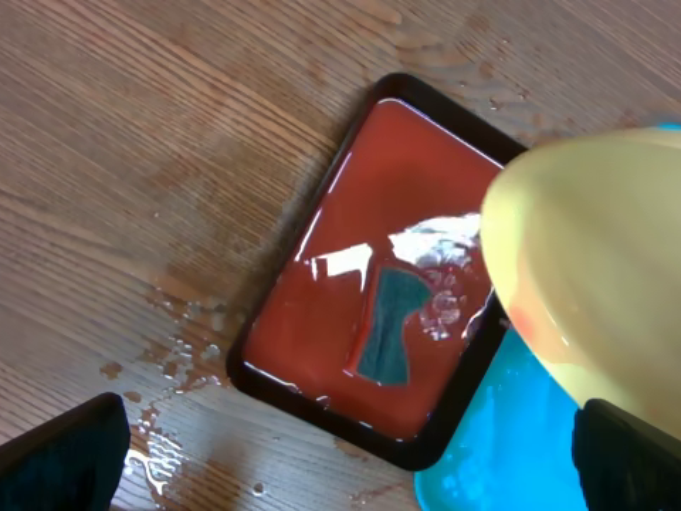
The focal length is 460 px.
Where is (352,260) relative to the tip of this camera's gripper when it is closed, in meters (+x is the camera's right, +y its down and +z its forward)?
(0.009, -0.030, 0.289)

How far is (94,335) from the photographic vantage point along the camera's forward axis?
36.8cm

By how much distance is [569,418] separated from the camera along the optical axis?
0.414m

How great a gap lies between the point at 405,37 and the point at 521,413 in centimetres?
34.4

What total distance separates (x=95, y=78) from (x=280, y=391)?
0.939ft

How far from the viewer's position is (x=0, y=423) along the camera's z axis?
0.363 meters

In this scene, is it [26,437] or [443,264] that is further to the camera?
[443,264]

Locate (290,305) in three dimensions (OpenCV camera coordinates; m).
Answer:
(-0.041, 0.041, 0.380)

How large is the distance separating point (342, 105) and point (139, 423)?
0.308 metres

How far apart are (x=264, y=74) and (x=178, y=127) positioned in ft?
0.266

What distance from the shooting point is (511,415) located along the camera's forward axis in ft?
1.337

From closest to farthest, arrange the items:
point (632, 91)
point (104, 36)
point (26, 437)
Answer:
point (26, 437)
point (104, 36)
point (632, 91)

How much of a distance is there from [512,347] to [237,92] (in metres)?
0.319

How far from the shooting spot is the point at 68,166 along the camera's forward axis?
361 millimetres

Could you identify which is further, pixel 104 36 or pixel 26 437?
pixel 104 36

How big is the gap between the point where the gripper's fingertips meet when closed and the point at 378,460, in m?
0.336

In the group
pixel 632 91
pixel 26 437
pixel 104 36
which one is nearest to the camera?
pixel 26 437

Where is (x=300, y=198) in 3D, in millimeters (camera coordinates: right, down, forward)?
(-33, -47, 382)

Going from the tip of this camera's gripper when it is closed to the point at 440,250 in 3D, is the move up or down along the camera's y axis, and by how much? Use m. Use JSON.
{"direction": "up", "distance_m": 0.038}

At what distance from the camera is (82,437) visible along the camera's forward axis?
3.16 inches

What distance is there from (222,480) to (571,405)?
1.034 feet

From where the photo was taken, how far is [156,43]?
0.365 metres

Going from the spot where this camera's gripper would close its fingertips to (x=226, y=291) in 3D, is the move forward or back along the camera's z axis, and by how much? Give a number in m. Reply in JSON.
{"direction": "forward", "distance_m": 0.283}

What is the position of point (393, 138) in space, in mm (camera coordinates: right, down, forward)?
(44, -97, 381)

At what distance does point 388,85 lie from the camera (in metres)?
0.373

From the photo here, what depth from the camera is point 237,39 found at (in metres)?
0.372

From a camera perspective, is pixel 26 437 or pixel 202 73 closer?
pixel 26 437
